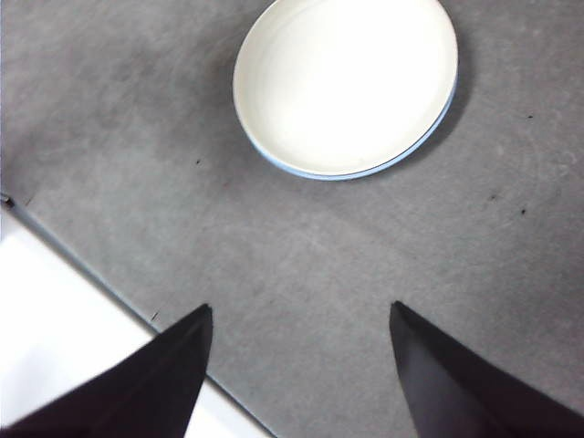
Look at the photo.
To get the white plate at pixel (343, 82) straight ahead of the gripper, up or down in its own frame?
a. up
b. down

a.

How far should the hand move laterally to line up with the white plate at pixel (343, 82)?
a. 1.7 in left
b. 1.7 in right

b.

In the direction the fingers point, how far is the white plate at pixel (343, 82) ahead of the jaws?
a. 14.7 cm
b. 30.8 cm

b.

